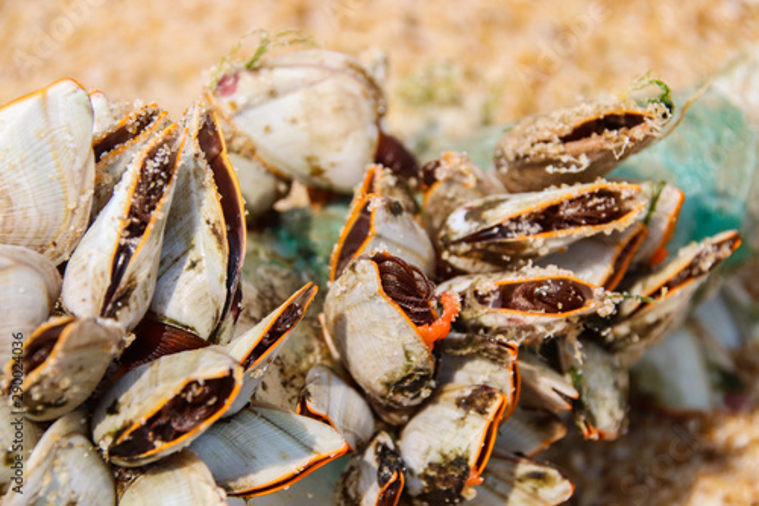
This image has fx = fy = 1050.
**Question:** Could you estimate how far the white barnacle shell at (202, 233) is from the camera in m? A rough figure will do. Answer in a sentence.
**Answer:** It's 0.15 meters away.

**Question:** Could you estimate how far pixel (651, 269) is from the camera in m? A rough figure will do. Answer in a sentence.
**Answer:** It's 0.19 meters away.

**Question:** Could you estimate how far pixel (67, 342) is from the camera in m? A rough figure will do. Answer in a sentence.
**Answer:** It's 0.13 meters away.

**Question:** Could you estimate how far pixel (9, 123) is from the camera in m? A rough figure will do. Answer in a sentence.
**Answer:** It's 0.14 meters away.

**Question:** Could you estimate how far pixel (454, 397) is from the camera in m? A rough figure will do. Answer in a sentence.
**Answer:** It's 0.16 meters away.

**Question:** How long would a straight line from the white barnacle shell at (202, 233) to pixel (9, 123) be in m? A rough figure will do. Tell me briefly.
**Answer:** approx 0.03 meters

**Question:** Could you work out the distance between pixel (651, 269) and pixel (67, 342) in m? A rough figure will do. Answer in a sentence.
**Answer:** That's roughly 0.10 meters.

